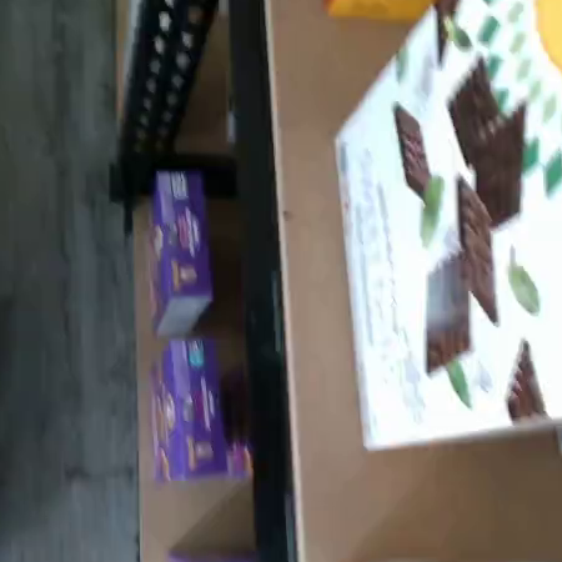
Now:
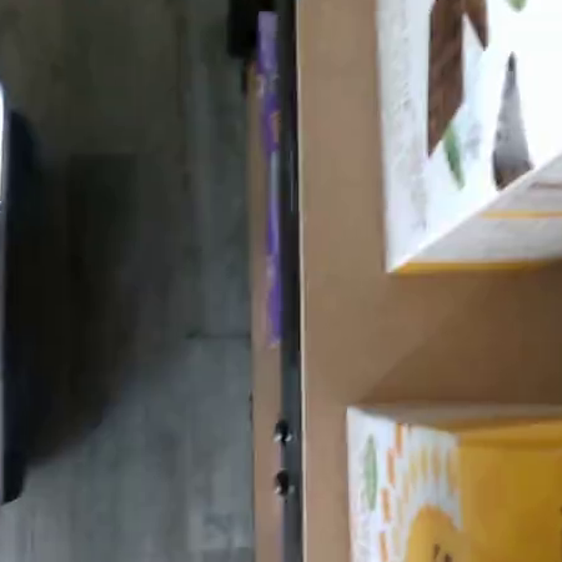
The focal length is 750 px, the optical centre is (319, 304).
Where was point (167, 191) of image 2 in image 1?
[48, 329]
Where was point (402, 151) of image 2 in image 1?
[390, 361]
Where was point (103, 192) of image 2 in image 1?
out of view
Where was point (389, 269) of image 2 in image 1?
[368, 443]
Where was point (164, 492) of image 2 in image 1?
out of view
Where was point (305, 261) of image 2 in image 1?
[301, 443]
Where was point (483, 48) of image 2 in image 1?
[493, 323]
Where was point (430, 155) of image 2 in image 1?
[429, 375]
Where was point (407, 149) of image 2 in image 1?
[398, 362]
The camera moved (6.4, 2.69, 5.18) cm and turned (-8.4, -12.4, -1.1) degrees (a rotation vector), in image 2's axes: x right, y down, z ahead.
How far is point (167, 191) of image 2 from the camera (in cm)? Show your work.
Same point in image 1: (48, 329)
Lens distortion: small
With the camera's turn undone = (48, 329) rotated by (8.4, 12.4, 1.1) degrees = (220, 216)
Parallax in x = 220 − 167 = 53 px
Pixels from centre = 220 − 319 = -99 px
Depth = (focal length × move right − pixels from centre × move ahead) ÷ parallax = (750 × 6.4 − (-99) × 5.18) ÷ 53 = (4800 − (-512.82)) ÷ 53 = 5312.82 ÷ 53 = 100.2 cm
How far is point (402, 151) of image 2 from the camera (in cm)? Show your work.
Same point in image 1: (390, 361)
Lens distortion: small
With the camera's turn undone = (390, 361) rotated by (8.4, 12.4, 1.1) degrees = (560, 254)
Parallax in x = 560 − 402 = 158 px
Pixels from centre = 560 − 319 = 241 px
Depth = (focal length × move right − pixels from centre × move ahead) ÷ parallax = (750 × 6.4 − 241 × 5.18) ÷ 158 = (4800 − 1248.38) ÷ 158 = 3551.62 ÷ 158 = 22.5 cm
